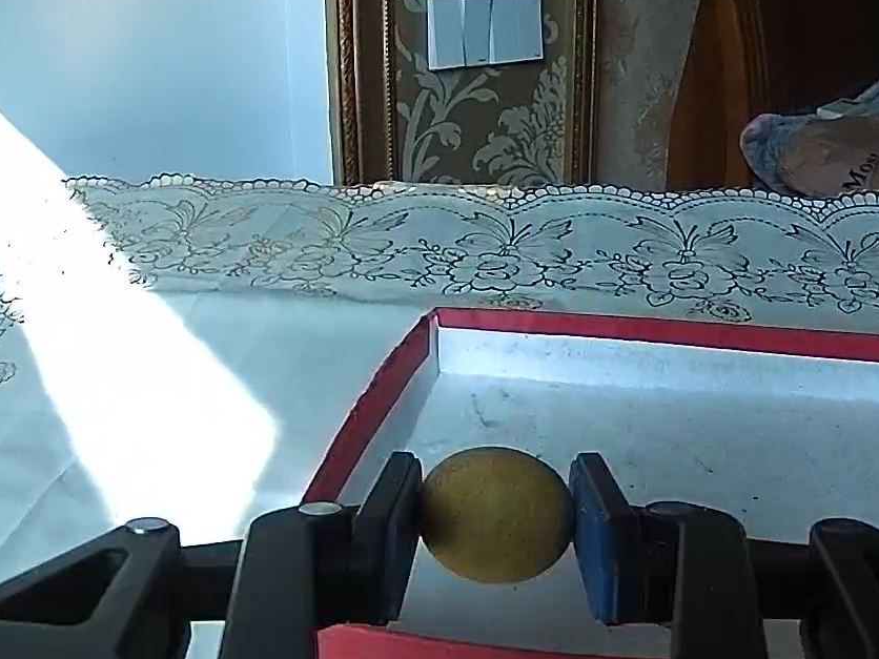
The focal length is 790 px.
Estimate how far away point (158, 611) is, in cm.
8.0
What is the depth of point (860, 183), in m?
1.02
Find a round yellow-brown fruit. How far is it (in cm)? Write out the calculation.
Position in the image: (493, 511)
Edges: (495, 447), (495, 583)
Span in the image = 583 - 447 = 136 px
Actual span ≈ 2.5 cm
Distance = focal length × actual span / span in the image = 790 × 2.5 / 136 = 14.5 cm
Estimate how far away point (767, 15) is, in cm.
118.1
